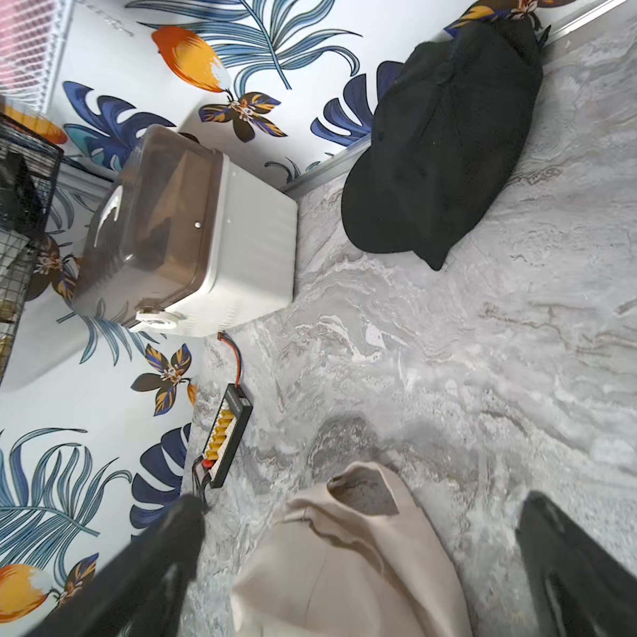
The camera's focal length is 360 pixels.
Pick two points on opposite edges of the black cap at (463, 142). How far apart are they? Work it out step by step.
True size ≈ 13.4 cm
Opposite edges: (377, 106), (515, 164)
Size in the image = √((515 - 377)² + (164 - 106)²) = 150 px
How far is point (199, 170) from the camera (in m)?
0.439
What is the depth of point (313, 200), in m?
0.540
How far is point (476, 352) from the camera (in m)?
0.312
